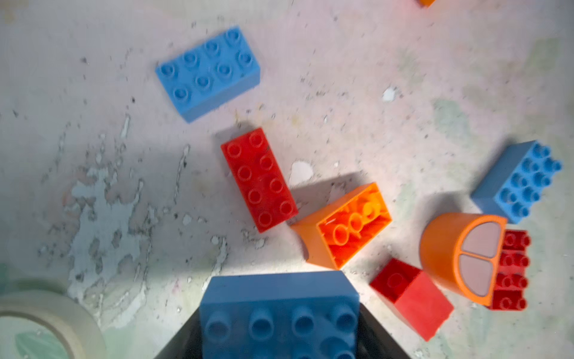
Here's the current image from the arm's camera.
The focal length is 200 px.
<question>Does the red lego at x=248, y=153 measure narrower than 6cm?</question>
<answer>Yes</answer>
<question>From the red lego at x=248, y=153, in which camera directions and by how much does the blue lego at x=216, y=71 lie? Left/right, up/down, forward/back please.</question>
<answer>2.1cm left, 5.2cm up, 0.2cm back</answer>
